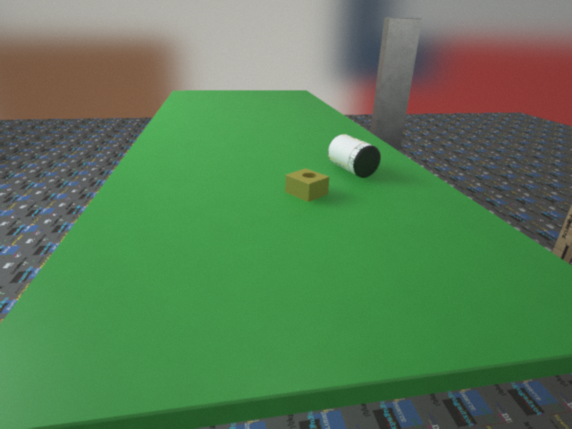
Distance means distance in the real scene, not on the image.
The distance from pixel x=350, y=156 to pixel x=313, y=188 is 0.16 m.
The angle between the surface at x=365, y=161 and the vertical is 0 degrees.
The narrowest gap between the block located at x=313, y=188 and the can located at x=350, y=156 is 0.10 m.
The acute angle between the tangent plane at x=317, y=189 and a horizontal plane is 90 degrees.
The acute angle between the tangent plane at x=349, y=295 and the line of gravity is 90 degrees.
